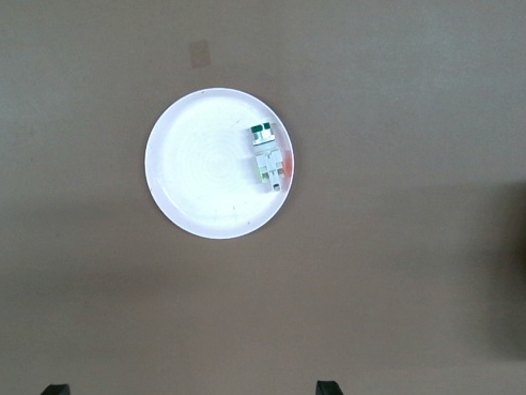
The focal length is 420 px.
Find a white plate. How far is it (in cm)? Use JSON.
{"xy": [205, 186], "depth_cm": 53.6}
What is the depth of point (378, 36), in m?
0.487
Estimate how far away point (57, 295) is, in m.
0.583
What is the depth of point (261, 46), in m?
0.495
